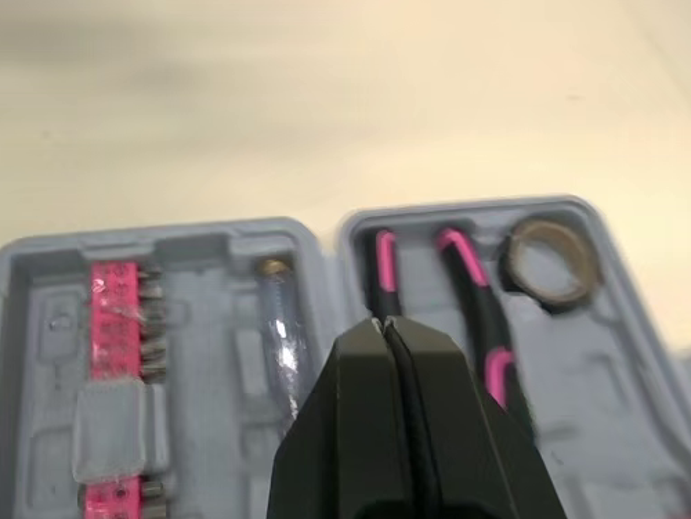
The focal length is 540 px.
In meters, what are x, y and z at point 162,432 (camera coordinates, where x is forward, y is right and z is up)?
(0.171, -0.059, -0.056)

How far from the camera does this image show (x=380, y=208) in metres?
0.244

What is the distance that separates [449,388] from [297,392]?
12.4 centimetres

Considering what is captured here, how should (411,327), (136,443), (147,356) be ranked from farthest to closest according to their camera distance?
(147,356), (136,443), (411,327)

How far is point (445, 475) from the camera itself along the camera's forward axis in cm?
5.9

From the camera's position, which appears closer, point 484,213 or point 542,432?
point 542,432

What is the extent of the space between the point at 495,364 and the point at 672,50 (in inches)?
10.97

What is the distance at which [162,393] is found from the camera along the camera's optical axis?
17.7 cm

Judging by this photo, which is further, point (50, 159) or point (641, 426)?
point (50, 159)

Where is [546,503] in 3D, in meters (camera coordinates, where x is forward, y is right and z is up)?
(0.059, 0.022, -0.027)

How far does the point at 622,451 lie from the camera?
0.638ft

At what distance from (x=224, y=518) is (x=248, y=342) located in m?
0.059

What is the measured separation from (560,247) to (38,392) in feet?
0.705

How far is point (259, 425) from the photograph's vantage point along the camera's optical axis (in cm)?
18.1

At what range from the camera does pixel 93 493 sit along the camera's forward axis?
158 mm

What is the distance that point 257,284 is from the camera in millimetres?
208

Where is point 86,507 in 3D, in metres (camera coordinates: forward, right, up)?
(0.156, -0.077, -0.073)

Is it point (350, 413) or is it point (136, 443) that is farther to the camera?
point (136, 443)

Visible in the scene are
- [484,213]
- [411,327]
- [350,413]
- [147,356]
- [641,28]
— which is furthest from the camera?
[641,28]

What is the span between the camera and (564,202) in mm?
240

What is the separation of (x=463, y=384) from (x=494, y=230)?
173 mm

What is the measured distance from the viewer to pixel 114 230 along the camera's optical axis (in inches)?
8.11
